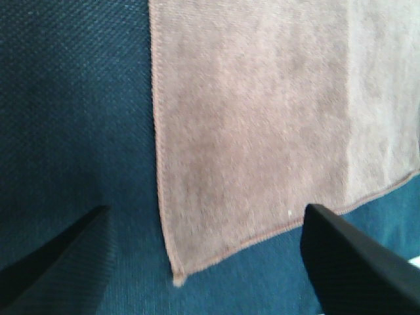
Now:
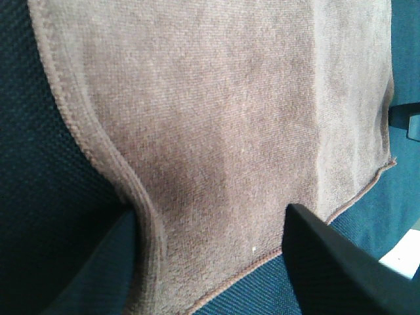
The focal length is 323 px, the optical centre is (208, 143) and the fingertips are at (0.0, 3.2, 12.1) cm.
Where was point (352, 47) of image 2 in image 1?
[387, 56]
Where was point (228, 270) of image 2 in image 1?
[267, 224]
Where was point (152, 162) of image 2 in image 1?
[215, 127]
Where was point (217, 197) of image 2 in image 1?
[259, 164]
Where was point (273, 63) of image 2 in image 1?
[313, 64]
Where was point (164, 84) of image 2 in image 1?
[226, 73]
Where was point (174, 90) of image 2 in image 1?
[233, 78]
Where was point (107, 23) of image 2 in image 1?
[193, 30]
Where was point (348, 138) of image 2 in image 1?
[380, 135]
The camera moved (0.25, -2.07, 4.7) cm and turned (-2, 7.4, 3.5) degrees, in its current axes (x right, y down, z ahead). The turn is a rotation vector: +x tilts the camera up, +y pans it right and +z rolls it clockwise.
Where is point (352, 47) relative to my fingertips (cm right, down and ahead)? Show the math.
In image 1: (387, 56)
Lens distortion: small
With the camera's turn undone = (387, 56) rotated by (2, -7.4, -3.5) degrees = (332, 40)
Shift in x = 332 - 352 = -20 px
Pixels from centre = 332 - 208 = 124 px
Depth = (focal length × move right - pixels from centre × move ahead) / shift = (323 × 0.25 - 124 × 4.7) / (-20) = (80.75 - 582.8) / (-20) = -502.05 / (-20) = 25.1 cm
Right of the camera ≈ 11.0 cm
Down from the camera ≈ -7.3 cm
From the fingertips = (right, down, depth) - fingertips = (11.0, -7.3, 25.1) - (0.0, 3.2, 12.1) = (11.0, -10.5, 13.0) cm
Between the fingers? no
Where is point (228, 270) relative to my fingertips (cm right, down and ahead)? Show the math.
In image 1: (267, 224)
Lens distortion: small
With the camera's turn undone = (267, 224) rotated by (2, -7.4, -3.5) degrees = (229, 209)
Shift in y = 209 - 270 = -61 px
Pixels from centre = 209 - 143 = 66 px
Depth = (focal length × move down - pixels from centre × move ahead) / shift = (323 × (-2.07) - 66 × 4.7) / (-61) = (-668.61 - 310.2) / (-61) = -978.81 / (-61) = 16.0 cm
Right of the camera = (x - centre x) × depth / focal length = (228 - 208) × 16.0 / 323 = 1.0 cm
Down from the camera = (y - centre y) × depth / focal length = (270 - 143) × 16.0 / 323 = 6.3 cm
From the fingertips = (right, down, depth) - fingertips = (1.0, 6.3, 16.0) - (0.0, 3.2, 12.1) = (1.0, 3.1, 3.9) cm
Between the fingers? no
